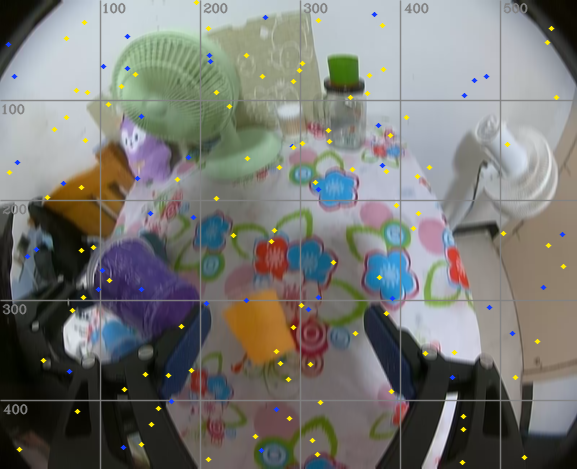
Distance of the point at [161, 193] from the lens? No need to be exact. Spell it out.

forty-six centimetres

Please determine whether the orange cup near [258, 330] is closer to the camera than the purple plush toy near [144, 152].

yes

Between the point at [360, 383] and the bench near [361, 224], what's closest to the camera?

the point at [360, 383]

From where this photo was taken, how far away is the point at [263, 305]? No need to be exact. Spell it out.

twenty-three centimetres

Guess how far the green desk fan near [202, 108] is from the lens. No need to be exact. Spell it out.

twenty-four centimetres

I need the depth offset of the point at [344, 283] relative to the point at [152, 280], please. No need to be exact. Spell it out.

sixteen centimetres

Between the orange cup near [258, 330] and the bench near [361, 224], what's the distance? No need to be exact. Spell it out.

twenty-one centimetres

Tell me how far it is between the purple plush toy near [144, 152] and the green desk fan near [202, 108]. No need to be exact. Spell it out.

twenty-eight centimetres

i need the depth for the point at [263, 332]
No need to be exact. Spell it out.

twenty-two centimetres

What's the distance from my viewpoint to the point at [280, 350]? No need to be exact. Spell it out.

twenty-two centimetres

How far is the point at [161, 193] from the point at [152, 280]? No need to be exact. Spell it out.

forty-two centimetres

